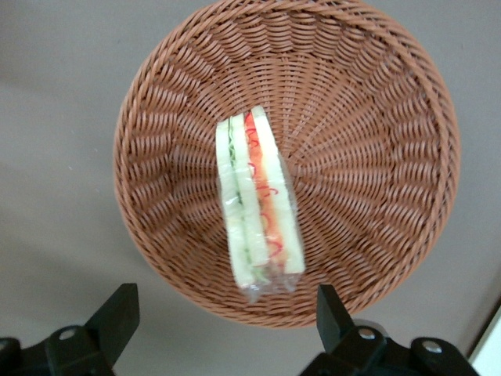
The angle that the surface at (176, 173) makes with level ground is 7°.
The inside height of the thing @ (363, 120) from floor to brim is 4.6 cm.
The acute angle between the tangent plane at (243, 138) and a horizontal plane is 45°.
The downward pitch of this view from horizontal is 77°.
